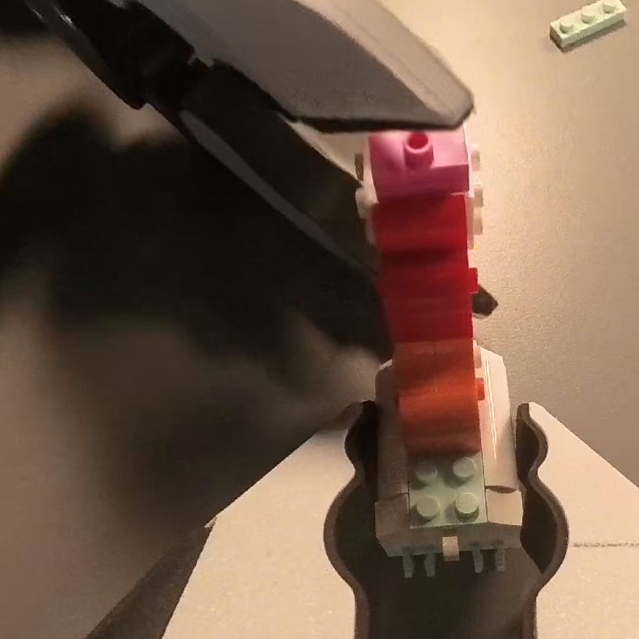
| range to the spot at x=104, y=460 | 17.3 cm |
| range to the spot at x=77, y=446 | 17.7 cm |
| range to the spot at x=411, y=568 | 13.0 cm |
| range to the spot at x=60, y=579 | 15.8 cm |
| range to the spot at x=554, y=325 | 15.8 cm |
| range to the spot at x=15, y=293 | 21.0 cm |
